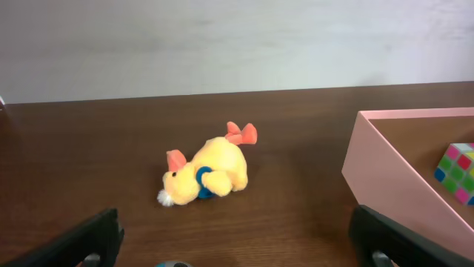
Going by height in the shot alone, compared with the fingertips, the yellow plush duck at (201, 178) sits higher.
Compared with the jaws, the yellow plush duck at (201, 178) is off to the left.
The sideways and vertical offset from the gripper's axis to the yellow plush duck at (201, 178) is 2 in to the left and 4 in down.
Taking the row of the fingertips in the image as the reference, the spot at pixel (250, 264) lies below it.
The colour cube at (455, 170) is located 14 in from the end effector's fingertips.
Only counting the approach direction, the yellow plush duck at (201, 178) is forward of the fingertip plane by 7 in.
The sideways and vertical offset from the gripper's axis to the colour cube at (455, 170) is 11 in to the right and 4 in down.
